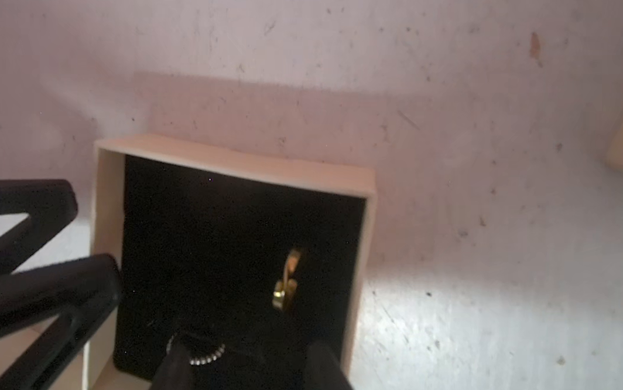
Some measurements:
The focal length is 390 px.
Input: Under 300 mm from the camera, pixel [166, 338]?
(A) No (B) Yes
Output: (B)
Input: Say whether pixel [442, 351] is located less than 80 mm from the camera that shot this.
(A) Yes (B) No
Output: (B)
Input: i need the depth for pixel [582, 105]
(A) 58 mm (B) 126 mm
Output: (B)
Input: What depth does the camera see pixel [475, 174] at?
(A) 357 mm (B) 83 mm (C) 219 mm (D) 135 mm
Output: (D)
